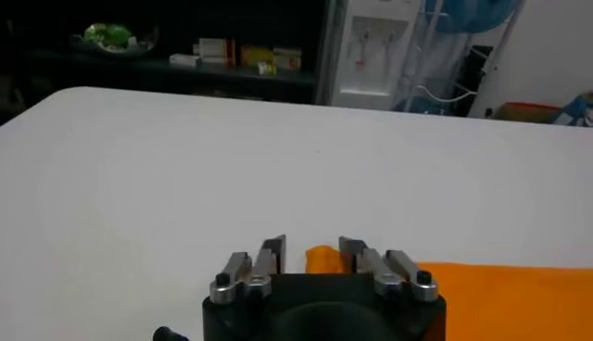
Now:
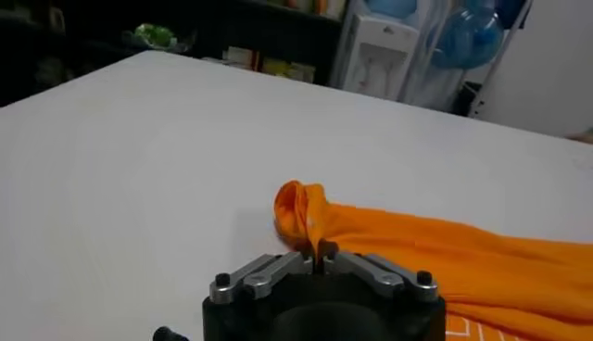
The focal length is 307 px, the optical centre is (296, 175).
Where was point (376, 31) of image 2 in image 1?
[370, 1]
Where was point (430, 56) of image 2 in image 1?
[434, 22]
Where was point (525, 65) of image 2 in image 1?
[539, 17]
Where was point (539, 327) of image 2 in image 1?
out of view
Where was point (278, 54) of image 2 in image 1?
[256, 39]
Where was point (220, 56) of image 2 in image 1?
[191, 51]
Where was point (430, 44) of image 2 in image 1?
[433, 9]
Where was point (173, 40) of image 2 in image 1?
[132, 40]
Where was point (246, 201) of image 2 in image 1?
out of view
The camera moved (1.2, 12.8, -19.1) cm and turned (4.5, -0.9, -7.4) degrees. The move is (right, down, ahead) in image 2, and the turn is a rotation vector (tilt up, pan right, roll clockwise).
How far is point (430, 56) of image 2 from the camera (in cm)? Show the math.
Same point in image 1: (434, 22)
Lens distortion: small
Without the rotation = (434, 22) rotated by (-4.5, 0.9, 7.4) degrees = (452, 69)
Shift in x = 452 - 430 = 22 px
Pixels from centre = 452 - 296 = 156 px
Depth = (focal length · move right - pixels from centre · move ahead) / shift = (307 · 1.2 - 156 · (-19.1)) / 22 = (368.4 - (-2979.6)) / 22 = 3348 / 22 = 152.2 cm
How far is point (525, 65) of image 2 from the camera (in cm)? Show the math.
Same point in image 1: (539, 17)
Lens distortion: small
Without the rotation = (539, 17) rotated by (-4.5, 0.9, 7.4) degrees = (555, 76)
Shift in x = 555 - 525 = 30 px
Pixels from centre = 555 - 296 = 259 px
Depth = (focal length · move right - pixels from centre · move ahead) / shift = (307 · 1.2 - 259 · (-19.1)) / 30 = (368.4 - (-4946.9)) / 30 = 5315.3 / 30 = 177.2 cm
